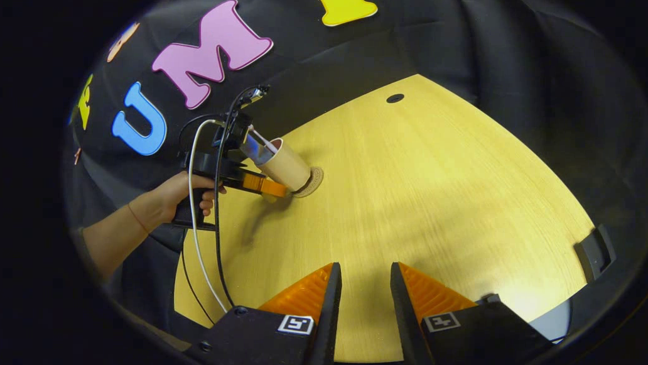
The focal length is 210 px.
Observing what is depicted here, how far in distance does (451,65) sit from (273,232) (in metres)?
0.725

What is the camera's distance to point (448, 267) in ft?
0.580

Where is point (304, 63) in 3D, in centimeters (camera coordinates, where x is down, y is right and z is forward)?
(-39.9, -7.4, 50.2)

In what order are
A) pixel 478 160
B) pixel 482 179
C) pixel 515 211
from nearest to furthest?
pixel 515 211 < pixel 482 179 < pixel 478 160

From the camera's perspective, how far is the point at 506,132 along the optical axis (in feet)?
0.730

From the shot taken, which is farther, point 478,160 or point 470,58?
point 470,58

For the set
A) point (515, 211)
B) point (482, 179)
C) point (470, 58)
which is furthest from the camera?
point (470, 58)

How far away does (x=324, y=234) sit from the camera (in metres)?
0.327

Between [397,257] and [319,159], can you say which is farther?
[319,159]

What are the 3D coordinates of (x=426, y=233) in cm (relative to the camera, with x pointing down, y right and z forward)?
(7.5, 12.7, 22.4)

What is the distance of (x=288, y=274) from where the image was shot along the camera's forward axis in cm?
31.2

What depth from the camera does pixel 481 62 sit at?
13.27 inches

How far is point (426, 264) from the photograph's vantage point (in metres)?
0.197

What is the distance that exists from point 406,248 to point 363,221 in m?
0.088

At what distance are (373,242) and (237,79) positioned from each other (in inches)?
24.38

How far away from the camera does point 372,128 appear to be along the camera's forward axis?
1.493 feet

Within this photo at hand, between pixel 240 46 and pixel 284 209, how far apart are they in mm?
534

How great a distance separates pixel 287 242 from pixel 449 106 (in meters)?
0.467

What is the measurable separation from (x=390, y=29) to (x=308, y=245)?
677 mm

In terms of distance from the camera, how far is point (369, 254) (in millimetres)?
254

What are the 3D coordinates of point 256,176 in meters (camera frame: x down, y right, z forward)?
(-0.010, -0.117, 0.333)

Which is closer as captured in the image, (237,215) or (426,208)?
(426,208)

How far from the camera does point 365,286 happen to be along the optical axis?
0.734 feet
